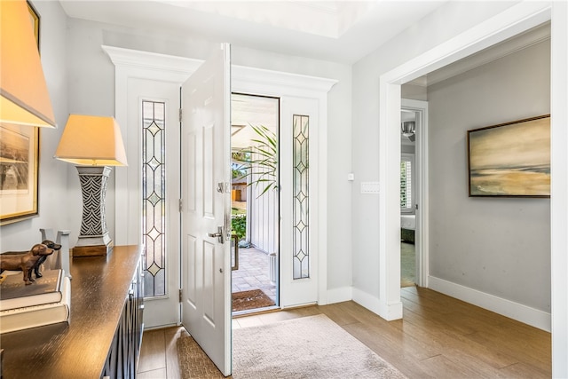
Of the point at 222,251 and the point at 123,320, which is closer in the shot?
the point at 123,320

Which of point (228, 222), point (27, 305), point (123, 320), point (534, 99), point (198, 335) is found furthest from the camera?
point (534, 99)

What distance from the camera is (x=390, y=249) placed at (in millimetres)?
3000

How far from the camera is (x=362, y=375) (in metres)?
2.08

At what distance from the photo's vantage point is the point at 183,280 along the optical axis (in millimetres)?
2762

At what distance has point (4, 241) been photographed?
1423 millimetres

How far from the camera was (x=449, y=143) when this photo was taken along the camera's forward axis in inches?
146

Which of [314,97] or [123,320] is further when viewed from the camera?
[314,97]

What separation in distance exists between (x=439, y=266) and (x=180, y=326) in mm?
2925

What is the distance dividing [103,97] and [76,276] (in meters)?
1.70

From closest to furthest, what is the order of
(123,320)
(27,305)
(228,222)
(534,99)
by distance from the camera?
(27,305) → (123,320) → (228,222) → (534,99)

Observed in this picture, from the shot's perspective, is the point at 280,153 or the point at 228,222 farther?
the point at 280,153

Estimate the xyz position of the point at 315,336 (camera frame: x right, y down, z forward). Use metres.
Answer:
(0.26, 1.20, 2.63)

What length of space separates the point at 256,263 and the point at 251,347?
2.95 metres

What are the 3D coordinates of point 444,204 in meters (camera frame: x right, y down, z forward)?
(1.87, 0.18, 3.77)

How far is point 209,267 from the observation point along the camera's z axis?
7.39 ft

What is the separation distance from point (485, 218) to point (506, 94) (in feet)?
4.06

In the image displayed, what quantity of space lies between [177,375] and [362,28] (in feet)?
9.72

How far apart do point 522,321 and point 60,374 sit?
351 centimetres

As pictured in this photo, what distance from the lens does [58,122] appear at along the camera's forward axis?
91.3 inches

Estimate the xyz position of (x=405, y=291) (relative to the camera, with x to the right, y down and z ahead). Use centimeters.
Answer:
(143, 120, 380)

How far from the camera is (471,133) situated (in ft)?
11.2

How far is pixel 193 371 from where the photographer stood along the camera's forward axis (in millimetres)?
2117
